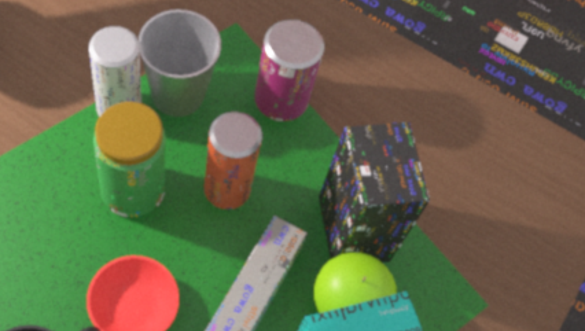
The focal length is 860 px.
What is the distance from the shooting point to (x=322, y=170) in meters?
1.007

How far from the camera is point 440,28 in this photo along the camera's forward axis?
2192 millimetres

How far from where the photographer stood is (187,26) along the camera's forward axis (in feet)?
3.189

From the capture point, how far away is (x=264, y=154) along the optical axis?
1007 millimetres

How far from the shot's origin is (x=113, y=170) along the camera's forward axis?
2.777 feet

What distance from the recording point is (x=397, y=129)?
0.853 metres

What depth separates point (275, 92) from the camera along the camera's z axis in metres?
0.974

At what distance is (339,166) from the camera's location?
880mm
